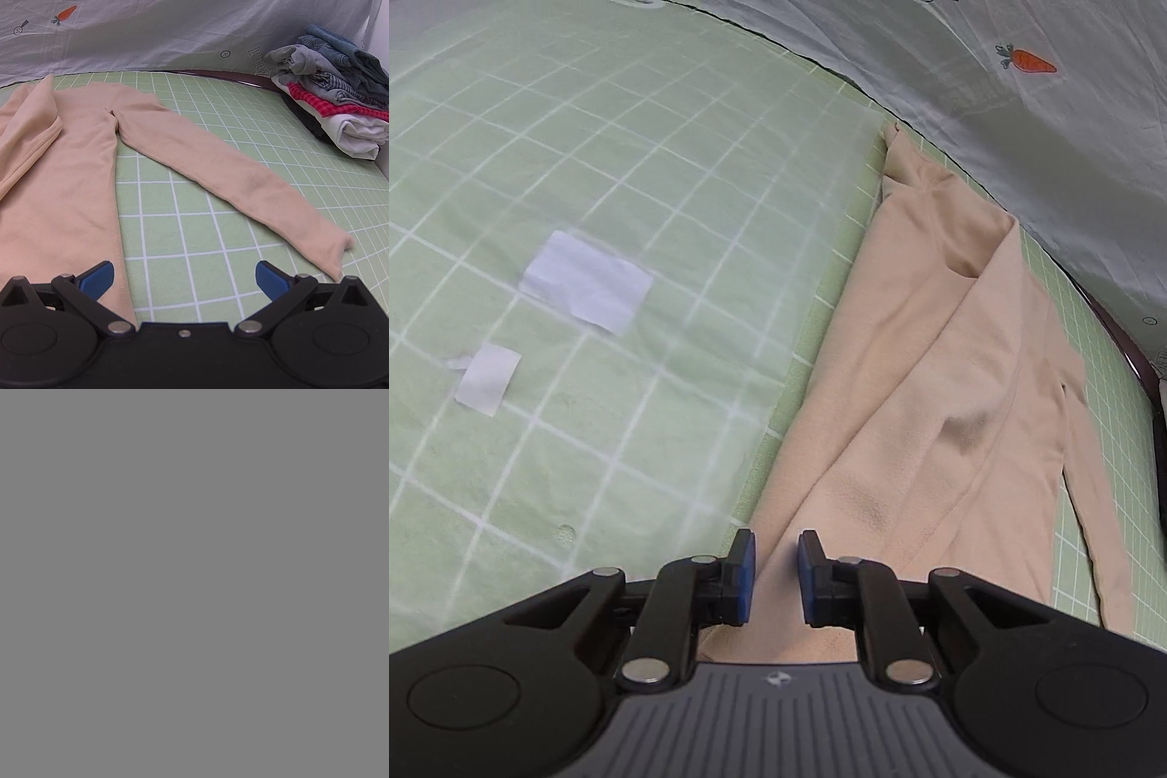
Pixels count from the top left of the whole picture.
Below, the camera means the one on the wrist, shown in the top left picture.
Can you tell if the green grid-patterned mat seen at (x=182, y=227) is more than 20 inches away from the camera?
no
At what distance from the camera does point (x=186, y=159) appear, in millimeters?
281 millimeters
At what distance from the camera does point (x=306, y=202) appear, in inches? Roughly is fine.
11 inches
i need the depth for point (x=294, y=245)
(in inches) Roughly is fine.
9 inches
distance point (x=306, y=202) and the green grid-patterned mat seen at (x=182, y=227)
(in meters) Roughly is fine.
0.19 meters
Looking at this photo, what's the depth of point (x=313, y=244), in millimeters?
239 millimeters
